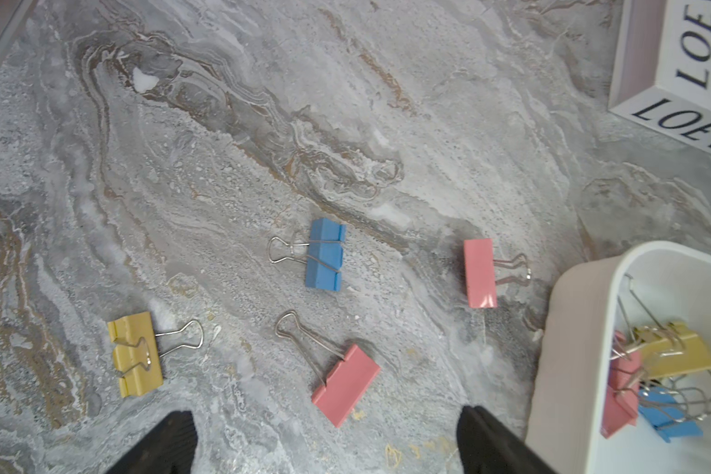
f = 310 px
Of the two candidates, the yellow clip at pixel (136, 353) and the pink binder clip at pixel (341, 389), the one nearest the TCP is the pink binder clip.
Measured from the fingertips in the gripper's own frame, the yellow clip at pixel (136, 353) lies 12.7 cm left, 6.7 cm down and 9.2 cm forward.
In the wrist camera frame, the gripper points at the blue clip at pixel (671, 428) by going down.
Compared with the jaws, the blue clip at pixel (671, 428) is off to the right.
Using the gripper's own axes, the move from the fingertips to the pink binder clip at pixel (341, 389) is 1.1 cm right, 10.1 cm down and 9.3 cm forward.
